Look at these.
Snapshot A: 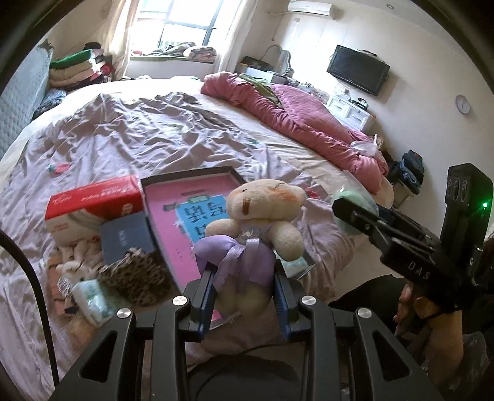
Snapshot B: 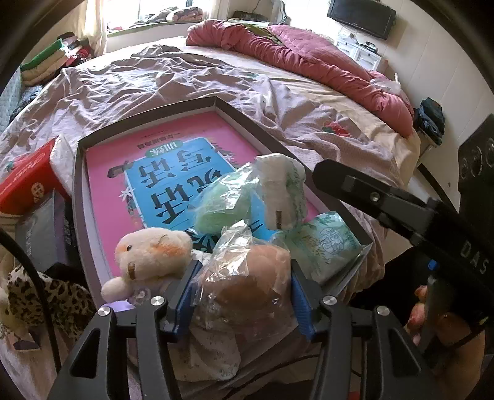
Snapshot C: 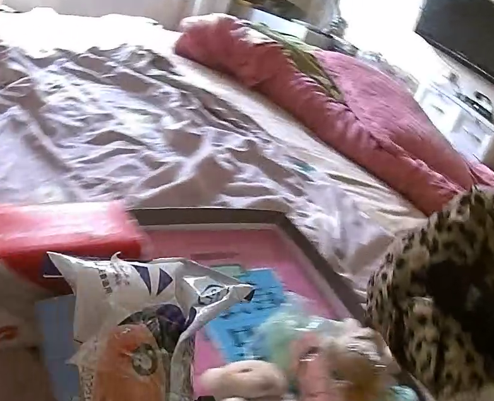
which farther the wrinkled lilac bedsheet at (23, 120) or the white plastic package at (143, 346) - The wrinkled lilac bedsheet
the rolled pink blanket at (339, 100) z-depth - 1.136 m
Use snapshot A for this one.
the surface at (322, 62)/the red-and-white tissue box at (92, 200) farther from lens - The surface at (322, 62)
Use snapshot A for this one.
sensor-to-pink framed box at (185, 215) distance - 0.346 m
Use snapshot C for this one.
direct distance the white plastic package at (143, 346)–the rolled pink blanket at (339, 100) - 1.141 m
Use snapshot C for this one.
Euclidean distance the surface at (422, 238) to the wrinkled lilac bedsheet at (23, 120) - 0.537 m
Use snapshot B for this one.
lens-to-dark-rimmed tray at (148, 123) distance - 0.229 m
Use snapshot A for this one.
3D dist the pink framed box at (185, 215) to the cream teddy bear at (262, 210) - 0.261 m
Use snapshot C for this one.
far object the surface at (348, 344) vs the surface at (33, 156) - The surface at (33, 156)
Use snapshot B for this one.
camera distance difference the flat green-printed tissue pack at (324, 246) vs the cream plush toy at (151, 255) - 0.041 m
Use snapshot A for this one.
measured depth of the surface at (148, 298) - 0.215 m
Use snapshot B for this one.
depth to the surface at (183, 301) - 0.077 m
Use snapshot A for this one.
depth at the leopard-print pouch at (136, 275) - 0.200 m
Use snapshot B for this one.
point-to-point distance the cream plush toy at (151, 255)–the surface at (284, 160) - 0.105 m
